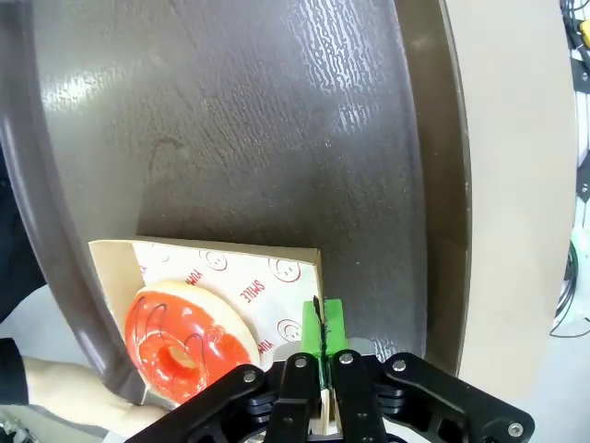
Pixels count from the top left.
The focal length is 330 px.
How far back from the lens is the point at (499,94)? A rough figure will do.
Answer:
That's 0.33 m.
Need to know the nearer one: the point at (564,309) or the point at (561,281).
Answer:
The nearer one is the point at (561,281).
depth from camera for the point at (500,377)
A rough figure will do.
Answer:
0.49 m from the camera.
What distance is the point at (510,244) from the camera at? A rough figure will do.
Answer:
That's 0.40 m.
